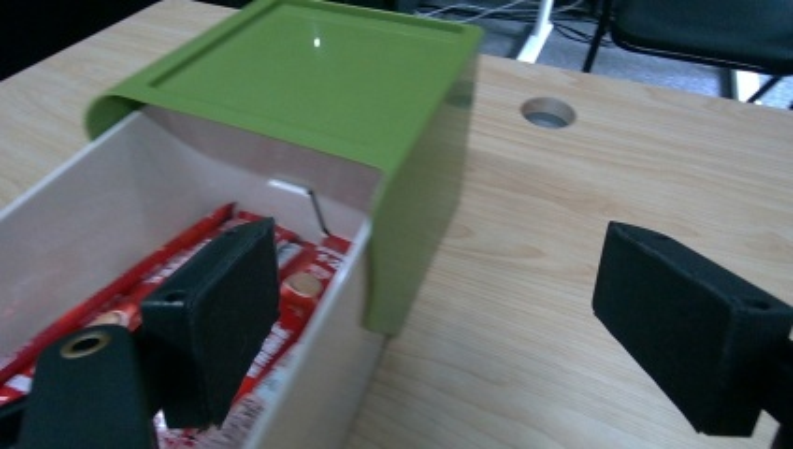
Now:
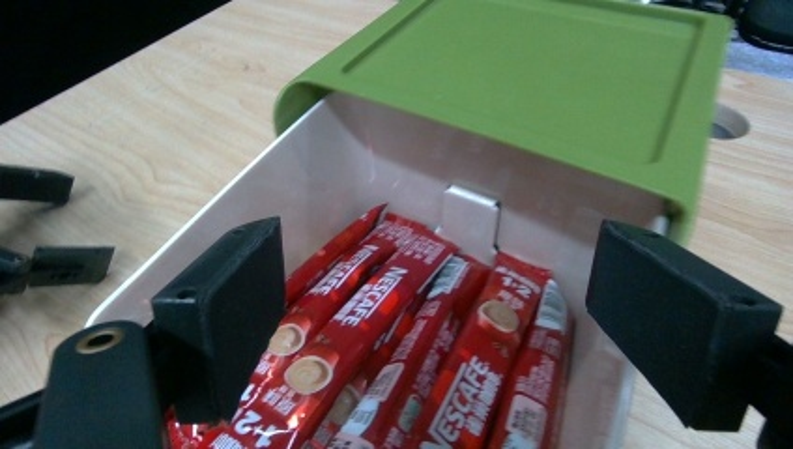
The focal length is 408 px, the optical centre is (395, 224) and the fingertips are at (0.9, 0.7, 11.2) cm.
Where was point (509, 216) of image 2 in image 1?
[326, 202]
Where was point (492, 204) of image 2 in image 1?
[307, 193]
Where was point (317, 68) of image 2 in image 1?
[126, 83]
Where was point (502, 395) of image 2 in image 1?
[285, 346]
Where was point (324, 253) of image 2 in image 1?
[165, 248]
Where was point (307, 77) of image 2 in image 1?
[114, 91]
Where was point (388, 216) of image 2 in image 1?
[240, 213]
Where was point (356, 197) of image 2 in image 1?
[202, 198]
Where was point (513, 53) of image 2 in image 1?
[309, 63]
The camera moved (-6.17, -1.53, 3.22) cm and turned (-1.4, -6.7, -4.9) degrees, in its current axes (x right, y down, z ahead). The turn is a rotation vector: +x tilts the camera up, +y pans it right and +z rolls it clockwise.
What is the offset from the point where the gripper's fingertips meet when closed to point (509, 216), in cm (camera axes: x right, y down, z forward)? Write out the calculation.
Match in image 1: (326, 202)
Lens distortion: small
Corrected for the turn = (326, 202) rotated by (1.4, 6.7, 4.9) degrees = (377, 189)
Shift in x = 377 - 509 = -132 px
Pixels from centre = 377 - 395 = -18 px
Depth = (focal length * move right - pixels from centre * move ahead) / shift = (408 * (-6.17) - (-18) * 3.22) / (-132) = (-2517.36 - (-57.96)) / (-132) = -2459.4 / (-132) = 18.6 cm
Right of the camera = (x - centre x) * depth / focal length = (509 - 395) * 18.6 / 408 = 5.2 cm
Down from the camera = (y - centre y) * depth / focal length = (216 - 224) * 18.6 / 408 = -0.4 cm
From the fingertips = (right, down, depth) - fingertips = (5.2, -0.4, 18.6) - (0.9, 0.7, 11.2) = (4.3, -1.1, 7.4) cm
Would closing now pinch that exact spot? no
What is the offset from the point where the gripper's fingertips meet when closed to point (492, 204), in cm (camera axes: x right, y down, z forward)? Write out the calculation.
Match in image 1: (307, 193)
Lens distortion: small
Corrected for the turn = (307, 193) rotated by (1.4, 6.7, 4.9) degrees = (359, 178)
Shift in x = 359 - 492 = -133 px
Pixels from centre = 359 - 395 = -36 px
Depth = (focal length * move right - pixels from centre * move ahead) / shift = (408 * (-6.17) - (-36) * 3.22) / (-133) = (-2517.36 - (-115.92)) / (-133) = -2401.44 / (-133) = 18.1 cm
Right of the camera = (x - centre x) * depth / focal length = (492 - 395) * 18.1 / 408 = 4.3 cm
Down from the camera = (y - centre y) * depth / focal length = (204 - 224) * 18.1 / 408 = -0.9 cm
From the fingertips = (right, down, depth) - fingertips = (4.3, -0.9, 18.1) - (0.9, 0.7, 11.2) = (3.4, -1.6, 6.9) cm
Would closing now pinch that exact spot? no
